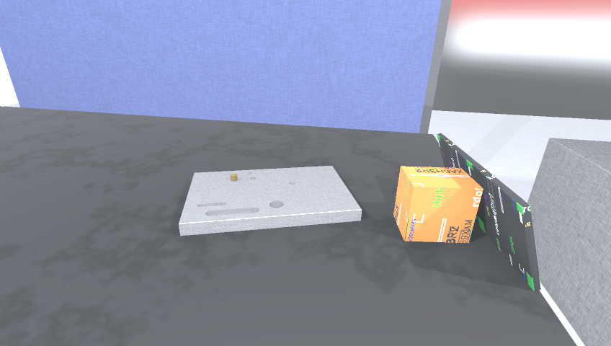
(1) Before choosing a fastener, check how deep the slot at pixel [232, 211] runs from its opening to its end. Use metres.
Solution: 0.004 m
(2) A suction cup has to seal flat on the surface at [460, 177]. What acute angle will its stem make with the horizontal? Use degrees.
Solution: 90 degrees
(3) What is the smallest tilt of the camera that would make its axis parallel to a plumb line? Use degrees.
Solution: 66 degrees
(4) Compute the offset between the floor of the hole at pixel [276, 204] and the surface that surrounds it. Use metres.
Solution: 0.007 m
